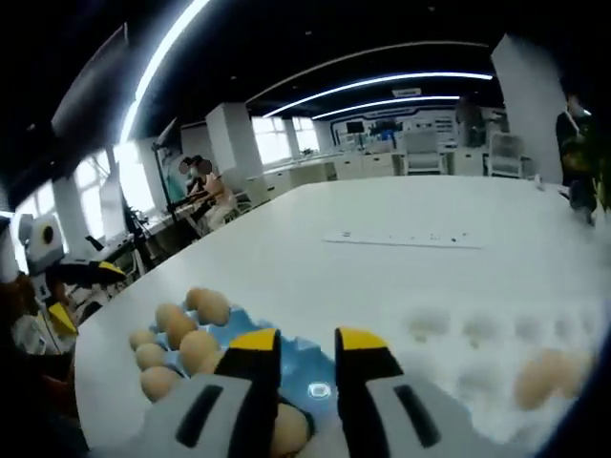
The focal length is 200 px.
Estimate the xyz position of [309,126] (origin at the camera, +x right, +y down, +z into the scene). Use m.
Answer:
(0.052, -3.519, 5.747)

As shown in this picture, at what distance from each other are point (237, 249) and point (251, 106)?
5.16m

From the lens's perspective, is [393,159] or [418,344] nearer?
[418,344]

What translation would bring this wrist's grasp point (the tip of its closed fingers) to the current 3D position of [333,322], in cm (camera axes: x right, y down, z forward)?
(1.6, 3.8, 7.1)

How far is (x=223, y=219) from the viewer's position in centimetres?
188.1

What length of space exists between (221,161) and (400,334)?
456.2 centimetres

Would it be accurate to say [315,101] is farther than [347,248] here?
Yes

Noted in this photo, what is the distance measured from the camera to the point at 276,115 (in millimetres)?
5351

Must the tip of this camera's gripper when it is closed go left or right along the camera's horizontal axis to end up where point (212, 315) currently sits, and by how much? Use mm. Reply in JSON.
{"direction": "left", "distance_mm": 113}

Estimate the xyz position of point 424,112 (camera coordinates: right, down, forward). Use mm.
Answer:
(3998, -4273, 5059)

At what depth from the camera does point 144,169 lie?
118.24 inches

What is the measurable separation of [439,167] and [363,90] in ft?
14.43

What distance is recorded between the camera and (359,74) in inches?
132.82

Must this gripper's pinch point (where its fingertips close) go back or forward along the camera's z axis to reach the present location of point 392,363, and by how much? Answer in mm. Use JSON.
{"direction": "back", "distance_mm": 64}

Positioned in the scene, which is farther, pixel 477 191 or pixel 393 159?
pixel 393 159

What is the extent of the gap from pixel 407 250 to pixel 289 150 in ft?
19.80

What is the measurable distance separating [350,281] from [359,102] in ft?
21.78

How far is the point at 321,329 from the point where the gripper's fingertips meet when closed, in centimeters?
7.9

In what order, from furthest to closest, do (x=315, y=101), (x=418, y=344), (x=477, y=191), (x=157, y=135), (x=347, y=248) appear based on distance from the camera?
(x=315, y=101) > (x=157, y=135) > (x=477, y=191) > (x=347, y=248) > (x=418, y=344)

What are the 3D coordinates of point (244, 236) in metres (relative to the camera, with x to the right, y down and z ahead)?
(-0.171, 0.000, 0.523)

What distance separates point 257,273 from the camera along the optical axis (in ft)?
1.09

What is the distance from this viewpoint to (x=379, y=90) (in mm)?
4544

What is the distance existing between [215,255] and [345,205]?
1.238 ft

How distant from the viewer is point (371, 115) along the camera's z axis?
18.264 ft

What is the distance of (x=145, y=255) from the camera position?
1.941 ft

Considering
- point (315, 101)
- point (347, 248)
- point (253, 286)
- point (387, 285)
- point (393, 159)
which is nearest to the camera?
point (387, 285)

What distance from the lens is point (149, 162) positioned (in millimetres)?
3085
